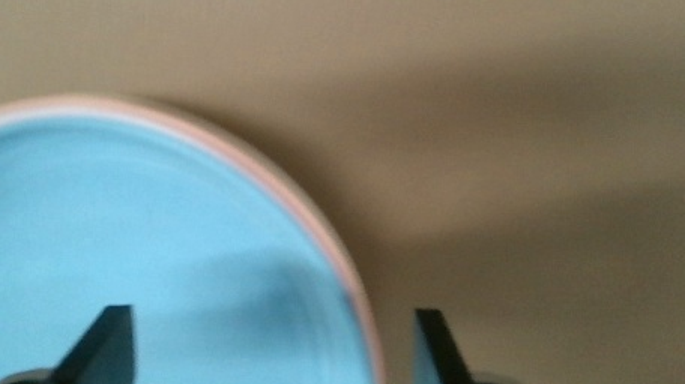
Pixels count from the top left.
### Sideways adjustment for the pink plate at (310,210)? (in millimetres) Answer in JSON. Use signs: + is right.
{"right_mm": 9}

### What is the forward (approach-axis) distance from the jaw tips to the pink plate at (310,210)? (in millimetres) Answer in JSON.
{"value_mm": 43}

